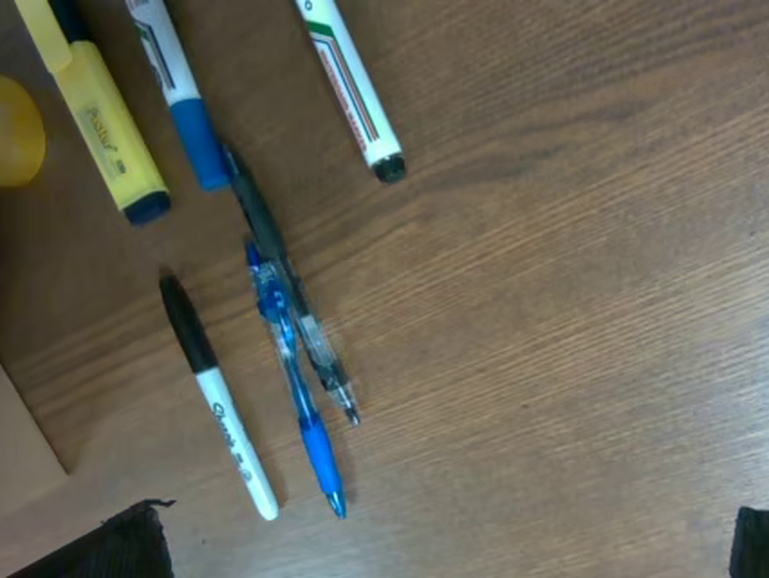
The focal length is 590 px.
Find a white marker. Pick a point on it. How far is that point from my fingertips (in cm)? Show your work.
Where the fingertips would meet: at (455, 538), depth ≈ 9.5 cm
White marker: at (179, 307), depth ≈ 29.4 cm
Ahead = object depth − fingertip depth = 29.4 − 9.5 = 19.9 cm
Right of the fingertips ≈ -14.0 cm
Down from the fingertips ≈ -4.2 cm
Total distance = √(ahead² + right² + down²) = √(19.9² + (-14.0)² + (-4.2)²) = 24.7 cm
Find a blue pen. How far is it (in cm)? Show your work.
Location: (264, 270)
Opposite edges: (257, 248), (334, 511)
Size in the image = √((334 − 257)² + (511 − 248)²) = 274 px
Physical size ≈ 13.7 cm
Depth = focal length × physical size / size in the image = 590 × 13.7 / 274 = 29.5 cm
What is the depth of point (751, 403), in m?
0.250
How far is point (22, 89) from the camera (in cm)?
29.3
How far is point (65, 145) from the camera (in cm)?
29.7
